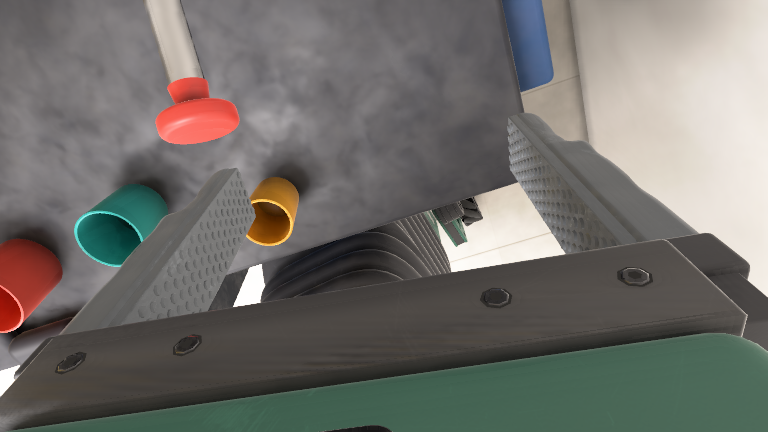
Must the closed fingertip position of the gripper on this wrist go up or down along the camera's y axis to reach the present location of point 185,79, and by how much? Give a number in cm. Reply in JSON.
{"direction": "up", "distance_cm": 5.5}

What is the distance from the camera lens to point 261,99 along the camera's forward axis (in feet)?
1.451

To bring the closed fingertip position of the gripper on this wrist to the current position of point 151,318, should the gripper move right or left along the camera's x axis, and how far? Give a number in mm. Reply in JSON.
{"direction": "left", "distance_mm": 55}

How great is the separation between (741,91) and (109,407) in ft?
2.768

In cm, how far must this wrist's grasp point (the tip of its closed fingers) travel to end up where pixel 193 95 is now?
12.7

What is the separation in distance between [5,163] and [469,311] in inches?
23.02

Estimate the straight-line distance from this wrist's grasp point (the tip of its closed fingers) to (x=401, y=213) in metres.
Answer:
0.325

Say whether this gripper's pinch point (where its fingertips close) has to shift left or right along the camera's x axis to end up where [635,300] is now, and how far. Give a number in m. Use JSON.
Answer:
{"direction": "right", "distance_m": 0.039}

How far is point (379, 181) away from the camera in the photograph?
48.8 cm

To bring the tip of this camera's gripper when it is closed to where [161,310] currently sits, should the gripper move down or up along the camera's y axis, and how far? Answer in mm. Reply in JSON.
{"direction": "down", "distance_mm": 44}

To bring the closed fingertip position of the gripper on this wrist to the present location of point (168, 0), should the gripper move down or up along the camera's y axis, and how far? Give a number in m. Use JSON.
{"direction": "up", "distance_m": 0.101}

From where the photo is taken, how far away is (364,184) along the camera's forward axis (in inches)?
19.28

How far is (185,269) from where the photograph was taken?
0.132 meters

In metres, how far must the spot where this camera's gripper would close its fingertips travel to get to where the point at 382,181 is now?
0.304

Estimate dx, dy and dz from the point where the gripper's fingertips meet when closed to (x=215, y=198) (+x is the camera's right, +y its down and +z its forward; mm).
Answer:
(-57, 13, -26)

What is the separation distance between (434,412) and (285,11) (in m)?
0.420

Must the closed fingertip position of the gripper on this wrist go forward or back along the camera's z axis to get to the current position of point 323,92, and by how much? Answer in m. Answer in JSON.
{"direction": "forward", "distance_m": 0.255}

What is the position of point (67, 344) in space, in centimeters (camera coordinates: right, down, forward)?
(-5.7, 2.3, 7.9)

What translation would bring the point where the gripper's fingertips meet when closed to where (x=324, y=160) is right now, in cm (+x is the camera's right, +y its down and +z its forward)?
(-6.0, -4.0, 29.1)

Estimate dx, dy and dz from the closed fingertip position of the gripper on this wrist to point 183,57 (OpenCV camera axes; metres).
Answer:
(-0.107, -0.068, 0.061)
